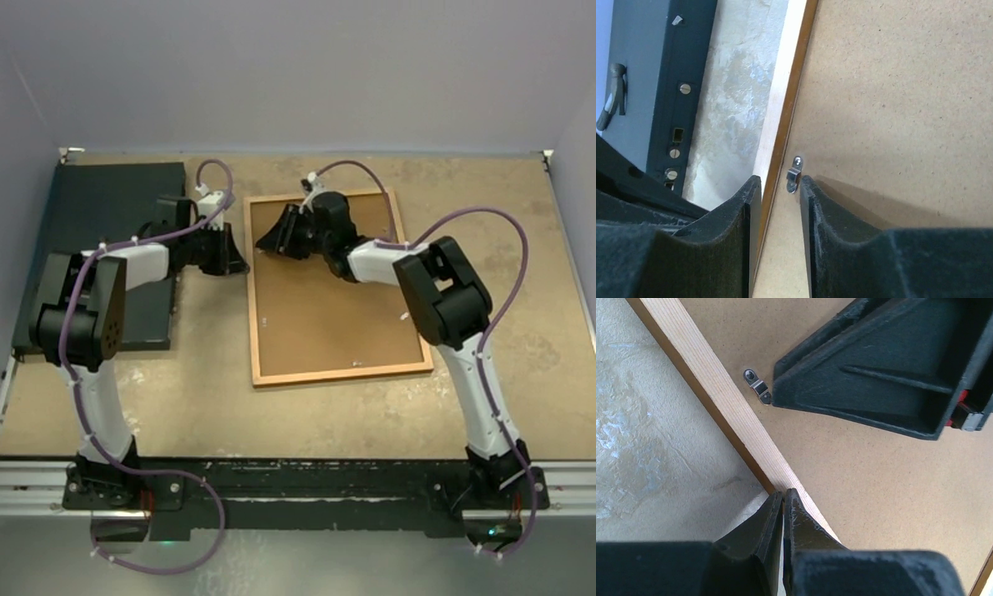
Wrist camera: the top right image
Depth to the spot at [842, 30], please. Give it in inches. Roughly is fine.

6 in.

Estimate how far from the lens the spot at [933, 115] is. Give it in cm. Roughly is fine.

11 cm.

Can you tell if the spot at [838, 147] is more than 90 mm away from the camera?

Yes.

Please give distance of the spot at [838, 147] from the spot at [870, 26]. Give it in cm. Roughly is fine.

6 cm.

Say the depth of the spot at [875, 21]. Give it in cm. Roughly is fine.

13 cm.

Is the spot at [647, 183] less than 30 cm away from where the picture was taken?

Yes.

